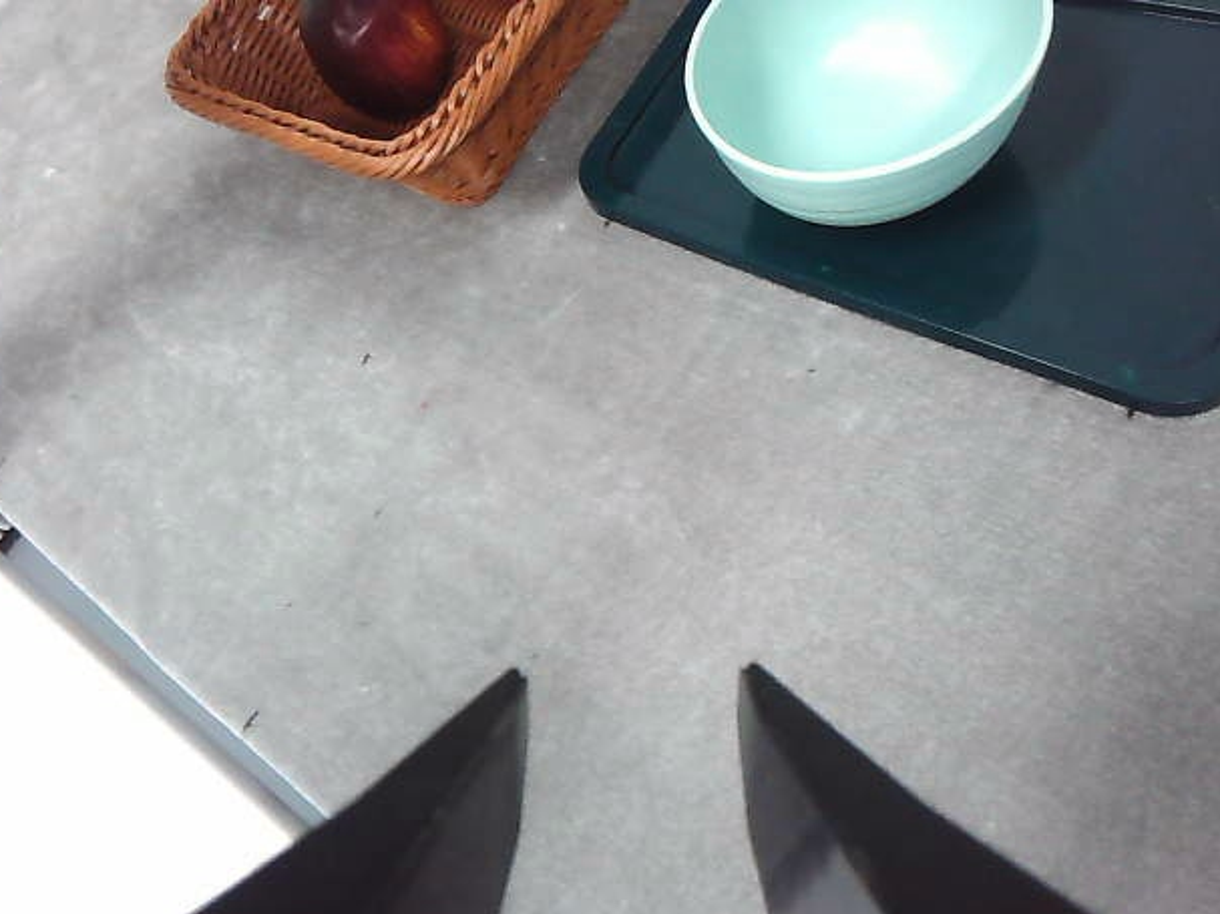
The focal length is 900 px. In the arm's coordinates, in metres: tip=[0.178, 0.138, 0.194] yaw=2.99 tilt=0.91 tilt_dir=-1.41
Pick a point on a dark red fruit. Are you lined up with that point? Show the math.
Dark red fruit: pixel (382, 45)
Spot straight below the gripper: (841, 839)
Error right in the picture ~ -0.160 m
Error up in the picture ~ 0.330 m
Picture right, in the arm's axes = (cos(yaw), sin(yaw)) = (cos(2.99), sin(2.99)) = (-0.989, 0.151)
Picture up, in the arm's axes = (-sin(yaw), cos(yaw)) = (-0.151, -0.989)
Move = error right * picture right + error up * picture up = -0.160 * (-0.989, 0.151) + 0.330 * (-0.151, -0.989) = (0.108, -0.351) m
Target = tip + move = (0.178, 0.138) + (0.108, -0.351) = (0.286, -0.213) m
Length of the move = sqrt(0.108**2 + (-0.351)**2) = 0.367 m
Lined up (within 0.02 m)? 0.367 >= 0.02, so no
